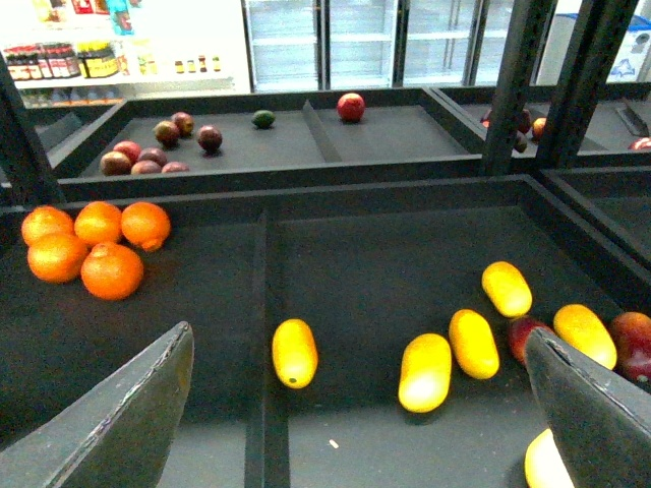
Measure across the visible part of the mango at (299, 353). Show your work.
Actual size ≈ 6.4 cm
Opposite edges: (272, 353), (317, 353)
Size in the image = 317 − 272 = 45 px
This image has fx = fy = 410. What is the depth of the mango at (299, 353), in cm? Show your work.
Depth = focal length × actual size / size in the image = 410 × 6.4 / 45 = 58.3 cm
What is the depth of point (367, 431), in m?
0.506
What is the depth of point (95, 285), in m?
0.678
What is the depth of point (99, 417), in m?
0.069
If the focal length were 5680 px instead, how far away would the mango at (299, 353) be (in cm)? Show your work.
Depth = focal length × actual size / size in the image = 5680 × 6.4 / 45 = 807.8 cm
